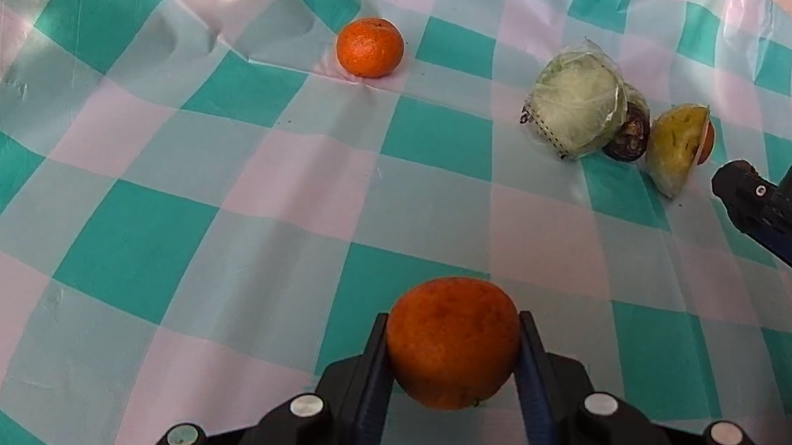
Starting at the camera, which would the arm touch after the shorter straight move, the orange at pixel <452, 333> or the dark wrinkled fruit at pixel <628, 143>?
The orange

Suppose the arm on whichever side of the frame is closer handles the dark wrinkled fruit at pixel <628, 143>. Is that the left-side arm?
No

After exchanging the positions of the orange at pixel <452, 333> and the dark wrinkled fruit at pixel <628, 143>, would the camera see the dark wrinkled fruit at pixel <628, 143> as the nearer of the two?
Yes

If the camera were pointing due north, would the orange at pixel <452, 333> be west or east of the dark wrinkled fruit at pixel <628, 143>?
West

